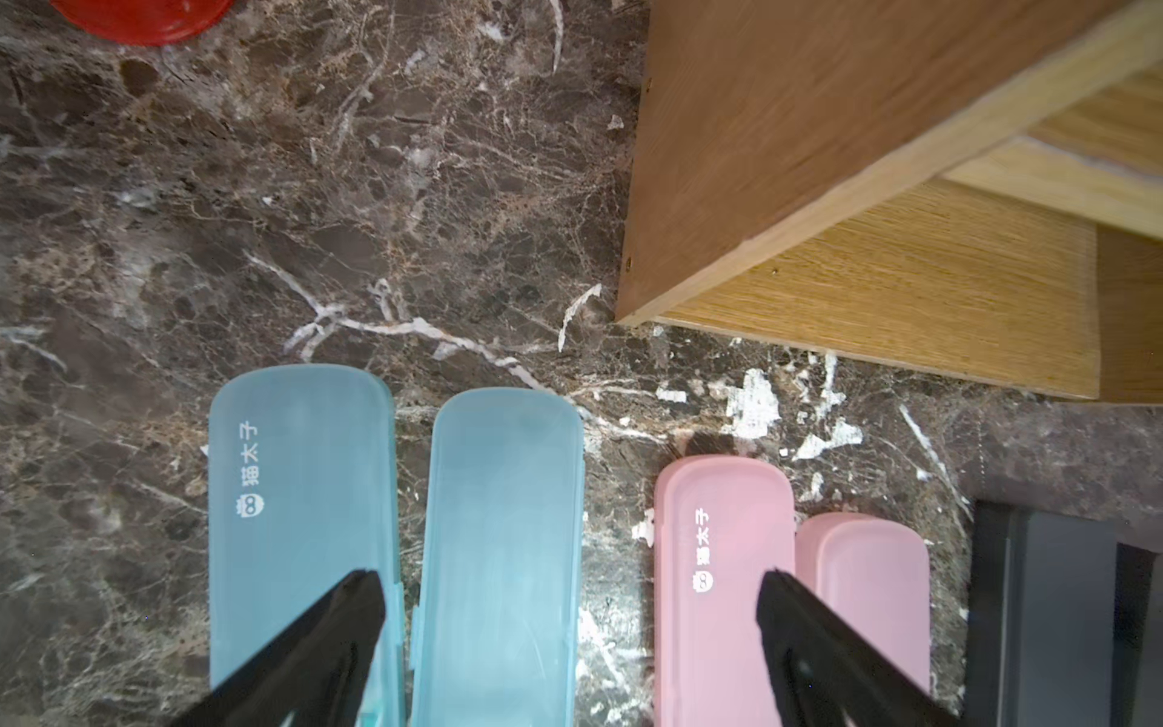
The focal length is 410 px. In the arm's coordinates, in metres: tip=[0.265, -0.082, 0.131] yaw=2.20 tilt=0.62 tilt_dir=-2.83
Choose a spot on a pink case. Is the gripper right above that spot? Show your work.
Pink case: pixel (724, 508)
Where the gripper would land: (522, 498)
Gap right in the image ≈ 0.105 m
Gap up in the image ≈ -0.007 m
Image right, in the arm's axes = (cos(yaw), sin(yaw)) = (cos(2.20), sin(2.20)) = (-0.589, 0.808)
Image up, in the arm's axes = (-sin(yaw), cos(yaw)) = (-0.808, -0.589)
Move = gap right · image right + gap up · image up = 0.105 · (-0.589, 0.808) + (-0.007) · (-0.808, -0.589) = (-0.056, 0.089) m
Goal = tip + move = (0.265, -0.082) + (-0.056, 0.089) = (0.209, 0.007) m
Length of the move = √((-0.056)² + 0.089²) = 0.105 m
Lined up (within 0.02 m)? 0.105 ≥ 0.02, so no
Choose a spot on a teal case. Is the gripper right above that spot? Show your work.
Teal case: pixel (300, 422)
Where the gripper would land: (522, 498)
Gap right in the image ≈ -0.099 m
Gap up in the image ≈ 0.035 m
Image right, in the arm's axes = (cos(yaw), sin(yaw)) = (cos(2.20), sin(2.20)) = (-0.589, 0.808)
Image up, in the arm's axes = (-sin(yaw), cos(yaw)) = (-0.808, -0.589)
Move = gap right · image right + gap up · image up = -0.099 · (-0.589, 0.808) + 0.035 · (-0.808, -0.589) = (0.030, -0.101) m
Goal = tip + move = (0.265, -0.082) + (0.030, -0.101) = (0.295, -0.183) m
Length of the move = √(0.030² + (-0.101)²) = 0.105 m
Lined up (within 0.02 m)? 0.105 ≥ 0.02, so no
